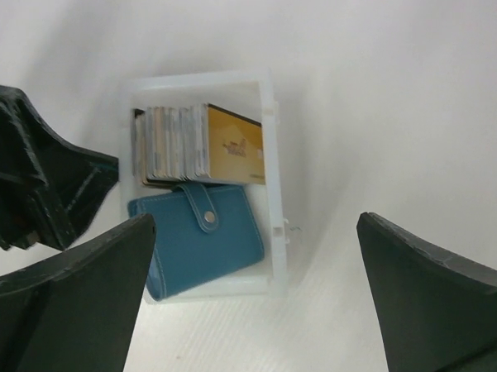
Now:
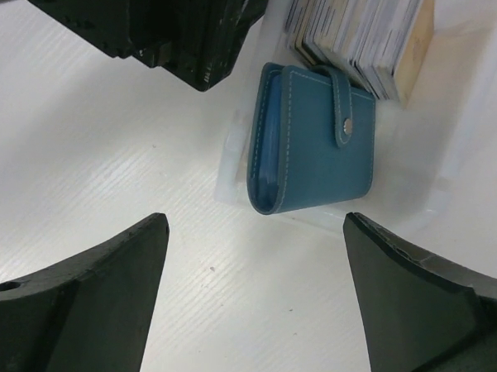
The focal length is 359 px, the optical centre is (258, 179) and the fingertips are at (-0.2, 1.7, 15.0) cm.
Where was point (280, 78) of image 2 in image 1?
[138, 208]
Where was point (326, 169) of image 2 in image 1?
[203, 252]
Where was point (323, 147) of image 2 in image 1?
[194, 238]
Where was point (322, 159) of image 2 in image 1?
[195, 246]
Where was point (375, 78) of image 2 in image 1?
[208, 179]
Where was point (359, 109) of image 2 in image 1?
[224, 200]
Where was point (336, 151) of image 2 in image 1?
[208, 236]
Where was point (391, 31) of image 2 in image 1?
[199, 151]
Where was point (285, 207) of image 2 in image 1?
[172, 290]
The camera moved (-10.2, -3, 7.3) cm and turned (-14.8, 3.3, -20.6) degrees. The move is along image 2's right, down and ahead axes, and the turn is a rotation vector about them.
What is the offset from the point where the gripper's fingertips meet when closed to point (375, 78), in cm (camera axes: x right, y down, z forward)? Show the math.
Match in image 1: (208, 179)
Lens distortion: small
Corrected for the turn = (208, 179) rotated by (14.8, -3.3, 20.6) degrees = (205, 63)
Shift in x = 205 - 375 = -170 px
Pixels from centre = 205 - 258 = -53 px
Depth = (focal length · move right - pixels from centre · move ahead) / shift = (359 · (-10.2) - (-53) · 7.3) / (-170) = (-3661.8 - (-386.9)) / (-170) = -3274.9 / (-170) = 19.3 cm
Right of the camera = (x - centre x) · depth / focal length = (375 - 258) · 19.3 / 359 = 6.3 cm
Down from the camera = (y - centre y) · depth / focal length = (78 - 179) · 19.3 / 359 = -5.4 cm
From the fingertips = (right, down, depth) - fingertips = (6.3, -5.4, 19.3) - (-0.2, 1.7, 15.0) = (6.5, -7.1, 4.3) cm
Between the fingers? no
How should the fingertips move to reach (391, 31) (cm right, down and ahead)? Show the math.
Match in image 1: (199, 151)
Lens distortion: small
Corrected for the turn = (199, 151) rotated by (14.8, -3.3, 20.6) degrees = (206, 30)
Shift in x = 206 - 391 = -185 px
Pixels from centre = 206 - 258 = -52 px
Depth = (focal length · move right - pixels from centre · move ahead) / shift = (359 · (-10.2) - (-52) · 7.3) / (-185) = (-3661.8 - (-379.6)) / (-185) = -3282.2 / (-185) = 17.7 cm
Right of the camera = (x - centre x) · depth / focal length = (391 - 258) · 17.7 / 359 = 6.6 cm
Down from the camera = (y - centre y) · depth / focal length = (31 - 179) · 17.7 / 359 = -7.3 cm
From the fingertips = (right, down, depth) - fingertips = (6.6, -7.3, 17.7) - (-0.2, 1.7, 15.0) = (6.8, -9.0, 2.7) cm
Between the fingers? no
